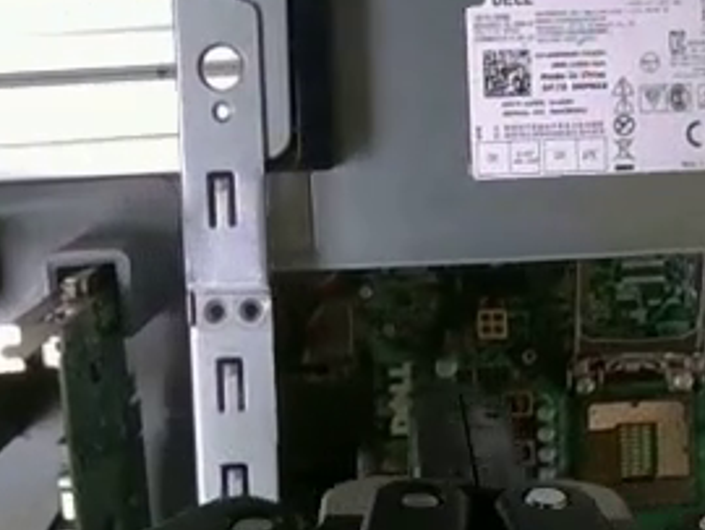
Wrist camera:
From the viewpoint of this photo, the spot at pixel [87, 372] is 32.5 cm away.
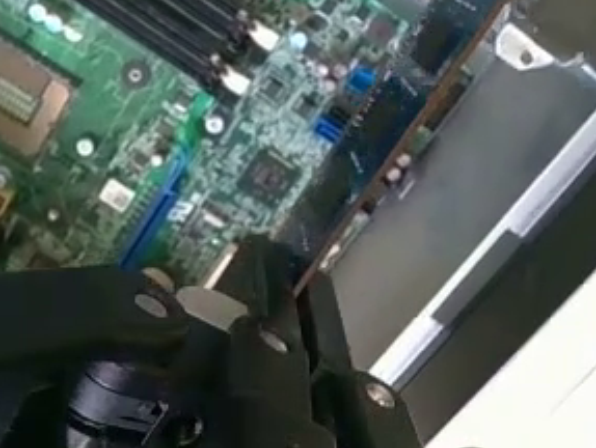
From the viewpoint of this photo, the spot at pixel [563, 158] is 21.3 cm away.
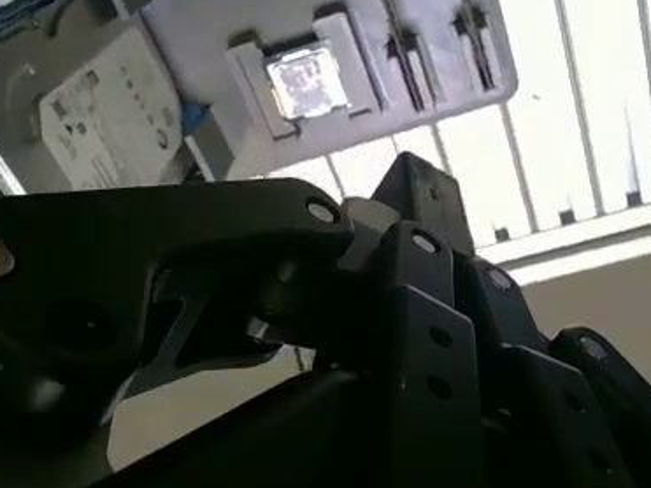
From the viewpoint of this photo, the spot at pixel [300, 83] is 35.2 cm away.
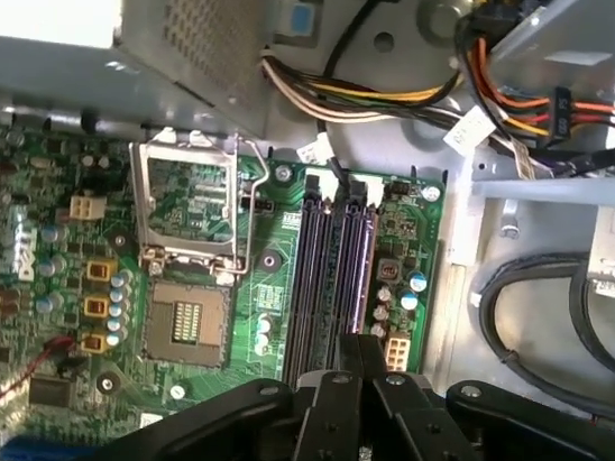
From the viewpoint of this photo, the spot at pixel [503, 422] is 9.7 cm away.
